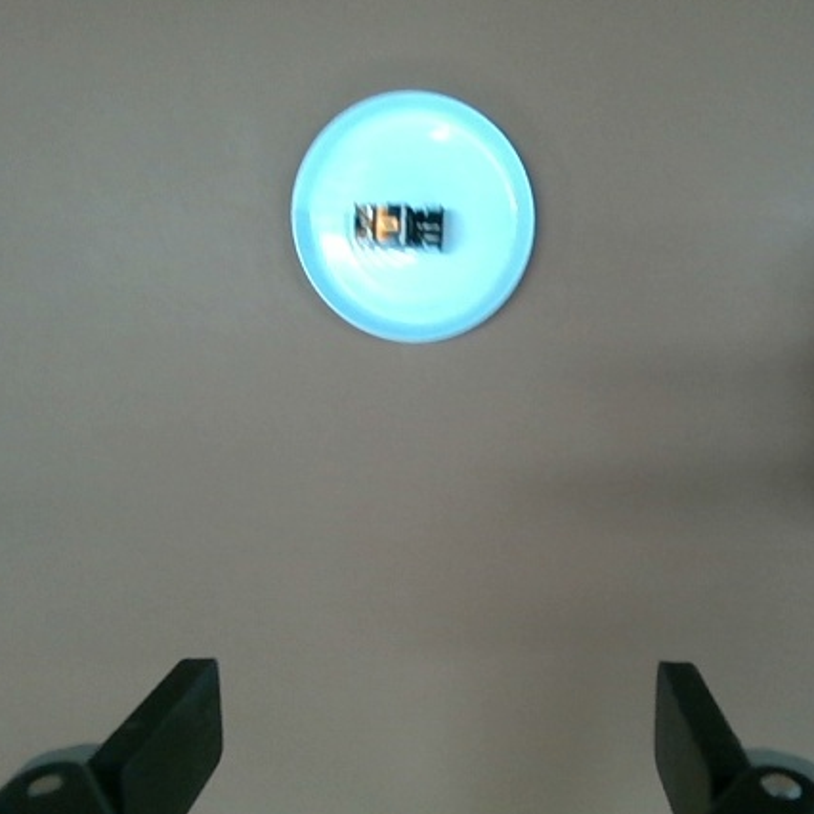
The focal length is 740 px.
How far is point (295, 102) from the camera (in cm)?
56.9
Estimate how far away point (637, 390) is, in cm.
60.7
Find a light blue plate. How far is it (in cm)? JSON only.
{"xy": [400, 148], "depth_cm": 56.7}
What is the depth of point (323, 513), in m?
0.624
